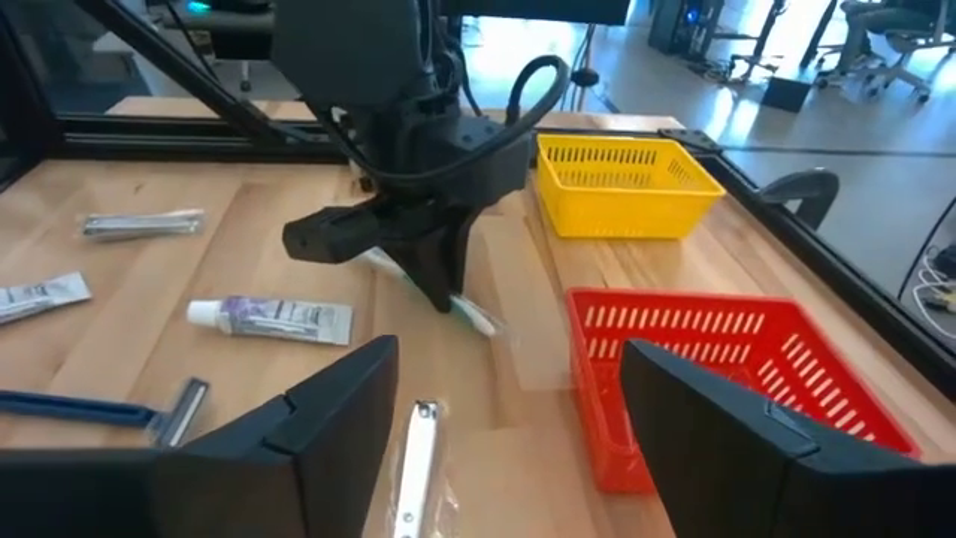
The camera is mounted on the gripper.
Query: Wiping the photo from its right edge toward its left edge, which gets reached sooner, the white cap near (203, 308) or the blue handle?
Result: The white cap
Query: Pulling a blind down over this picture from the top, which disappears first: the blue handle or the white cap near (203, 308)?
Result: The white cap
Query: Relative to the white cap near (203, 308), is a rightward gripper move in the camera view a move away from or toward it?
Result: Away from
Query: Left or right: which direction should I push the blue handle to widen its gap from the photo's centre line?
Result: Left
